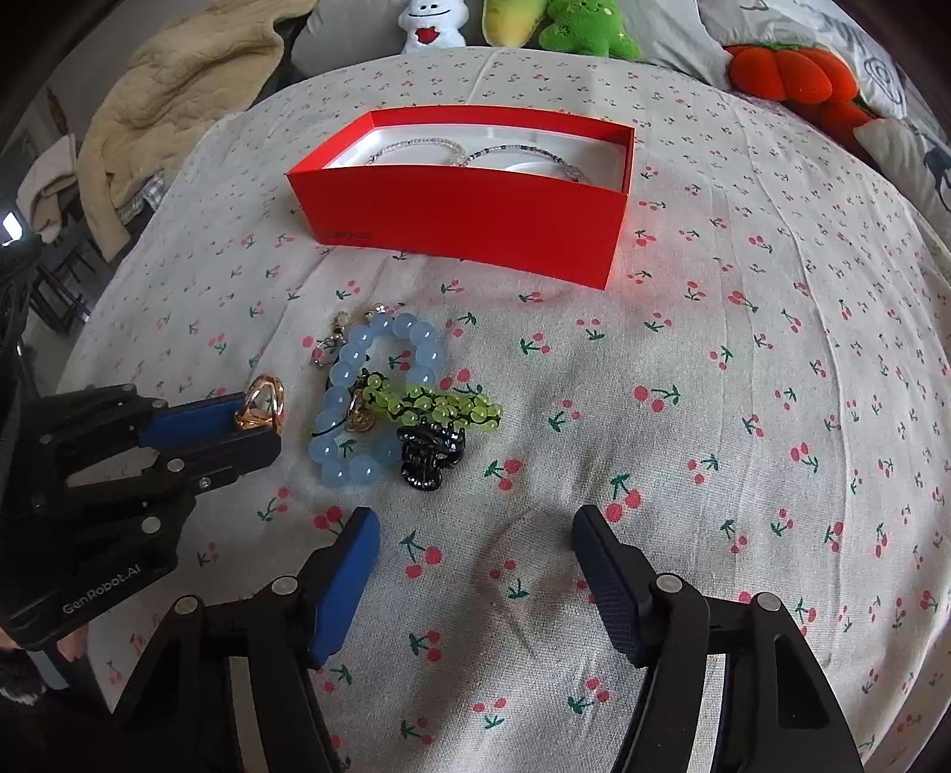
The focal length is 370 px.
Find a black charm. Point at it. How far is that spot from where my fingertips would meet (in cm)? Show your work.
Where the fingertips would meet: at (480, 519), depth ≈ 12.9 cm
Black charm: at (434, 446), depth ≈ 12.0 cm
Forward = object depth − fingertip depth = 12.0 − 12.9 = -0.9 cm
Right of the fingertips ≈ -1.5 cm
Down from the fingertips ≈ -2.7 cm
Straight-line distance = √(forward² + right² + down²) = √((-0.9)² + (-1.5)² + (-2.7)²) = 3.2 cm
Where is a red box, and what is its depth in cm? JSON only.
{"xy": [536, 223], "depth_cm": 14.1}
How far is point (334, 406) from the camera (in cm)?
14.0
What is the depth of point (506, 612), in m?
0.097
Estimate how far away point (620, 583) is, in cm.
7.5
